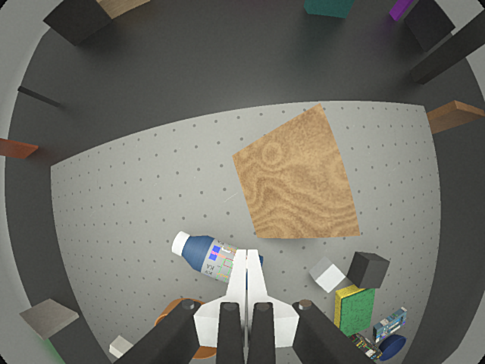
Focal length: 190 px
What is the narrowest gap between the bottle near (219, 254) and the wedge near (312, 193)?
2.2 centimetres
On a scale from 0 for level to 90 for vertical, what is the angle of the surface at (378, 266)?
0°
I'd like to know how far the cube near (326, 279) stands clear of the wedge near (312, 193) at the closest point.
5.8 centimetres
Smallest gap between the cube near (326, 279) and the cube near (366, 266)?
2.3 centimetres
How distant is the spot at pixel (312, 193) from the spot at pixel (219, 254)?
12.0 centimetres
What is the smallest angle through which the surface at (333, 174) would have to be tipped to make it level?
51°
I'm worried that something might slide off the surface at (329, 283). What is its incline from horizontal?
0°
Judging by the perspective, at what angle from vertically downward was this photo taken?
4°
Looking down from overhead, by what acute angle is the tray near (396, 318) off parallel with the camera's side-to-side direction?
18°
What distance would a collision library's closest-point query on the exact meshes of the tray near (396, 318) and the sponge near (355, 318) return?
5.1 centimetres
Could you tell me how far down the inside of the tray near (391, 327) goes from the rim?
0.8 centimetres
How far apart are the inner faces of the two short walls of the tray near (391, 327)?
6.1 centimetres
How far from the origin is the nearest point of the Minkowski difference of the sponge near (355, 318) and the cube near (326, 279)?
3.2 centimetres
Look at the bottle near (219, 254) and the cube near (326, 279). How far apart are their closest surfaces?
7.5 centimetres
